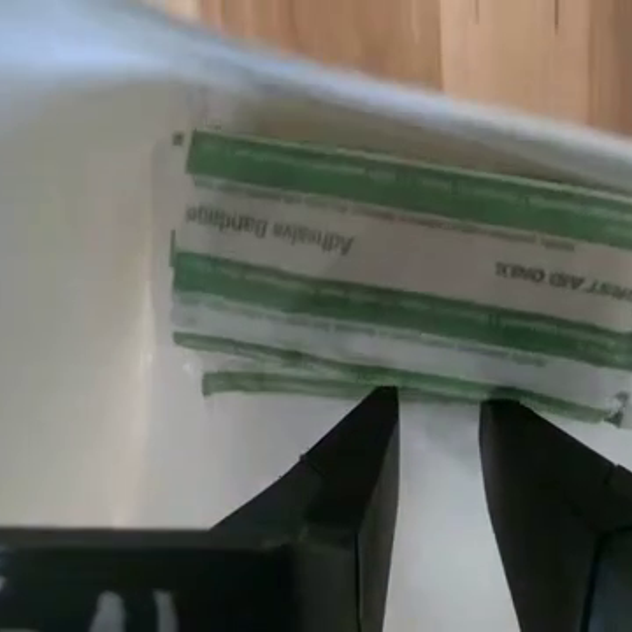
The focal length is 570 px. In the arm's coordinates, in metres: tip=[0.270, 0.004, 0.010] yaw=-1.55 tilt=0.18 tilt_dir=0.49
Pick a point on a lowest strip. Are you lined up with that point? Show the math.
Lowest strip: pixel (411, 383)
Spot straight below the gripper: (449, 405)
Gap right in the image ≈ -0.008 m
Gap up in the image ≈ 0.005 m
Image right, in the arm's axes = (cos(yaw), sin(yaw)) = (cos(-1.55), sin(-1.55)) = (0.021, -1.000)
Image up, in the arm's axes = (-sin(yaw), cos(yaw)) = (1.000, 0.021)
Move = gap right * image right + gap up * image up = -0.008 * (0.021, -1.000) + 0.005 * (1.000, 0.021) = (0.005, 0.008) m
New position = tip + move = (0.270, 0.004) + (0.005, 0.008) = (0.275, 0.012) m
Distance to move = sqrt(0.005^2 + 0.008^2) = 0.009 m
Lined up (within 0.02 m)? 0.009 < 0.02, so yes
